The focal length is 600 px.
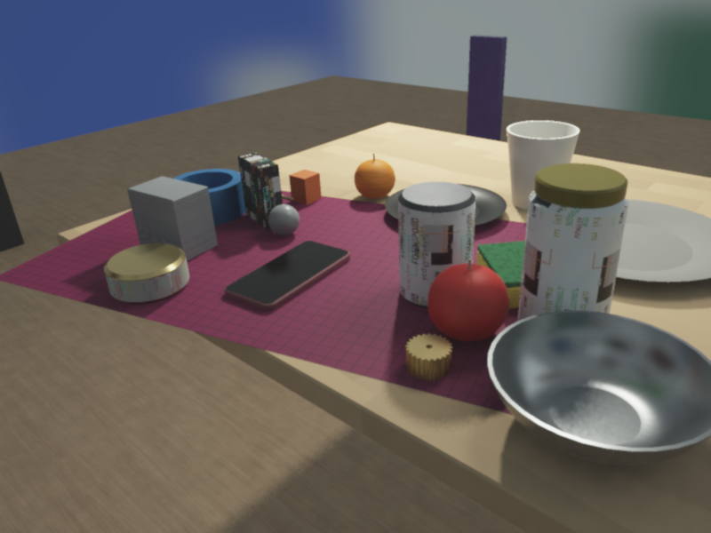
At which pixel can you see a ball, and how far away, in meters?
(283,219), 0.749 meters

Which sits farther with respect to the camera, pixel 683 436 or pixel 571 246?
pixel 571 246

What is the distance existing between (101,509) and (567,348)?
1.389 m

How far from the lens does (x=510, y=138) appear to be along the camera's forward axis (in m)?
0.785

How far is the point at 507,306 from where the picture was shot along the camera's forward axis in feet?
1.723

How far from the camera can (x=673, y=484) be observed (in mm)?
394

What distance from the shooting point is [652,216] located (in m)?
0.750

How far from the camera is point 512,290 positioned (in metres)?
0.581

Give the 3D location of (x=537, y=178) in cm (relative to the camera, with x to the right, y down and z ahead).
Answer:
(14.8, -7.1, 49.1)

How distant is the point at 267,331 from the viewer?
577 millimetres

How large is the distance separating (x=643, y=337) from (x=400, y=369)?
7.77 inches

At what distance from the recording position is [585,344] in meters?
0.498

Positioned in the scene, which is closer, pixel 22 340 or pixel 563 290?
pixel 563 290

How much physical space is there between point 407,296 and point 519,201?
0.295 m

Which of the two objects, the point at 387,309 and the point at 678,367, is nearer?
the point at 678,367

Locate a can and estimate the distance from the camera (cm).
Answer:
(147, 273), 62.1 cm

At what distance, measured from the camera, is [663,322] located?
1.843 ft

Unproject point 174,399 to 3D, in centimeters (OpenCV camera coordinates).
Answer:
(-55.9, 41.0, 186.0)

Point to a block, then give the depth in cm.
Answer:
(173, 215), 69.2 cm

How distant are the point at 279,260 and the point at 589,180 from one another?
1.158 feet
